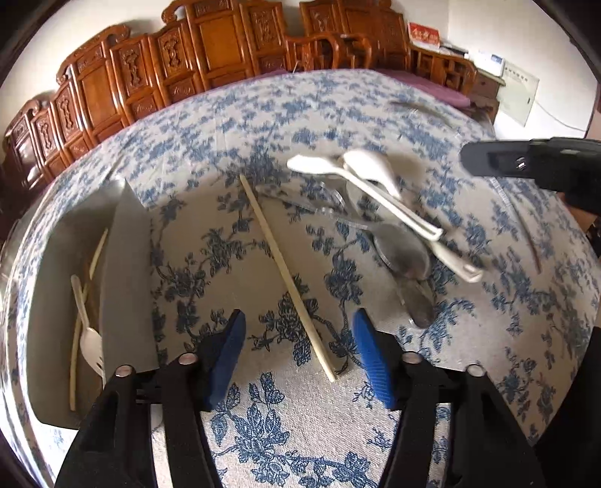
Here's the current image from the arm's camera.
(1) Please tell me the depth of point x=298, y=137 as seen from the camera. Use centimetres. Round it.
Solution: 26cm.
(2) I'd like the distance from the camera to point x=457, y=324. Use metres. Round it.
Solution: 0.12m.
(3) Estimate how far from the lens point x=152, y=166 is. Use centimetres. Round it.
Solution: 26cm.
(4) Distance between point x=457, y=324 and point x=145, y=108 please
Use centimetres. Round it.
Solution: 139cm.
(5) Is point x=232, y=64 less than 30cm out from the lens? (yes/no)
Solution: No.
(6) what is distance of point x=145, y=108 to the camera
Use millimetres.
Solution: 810mm.
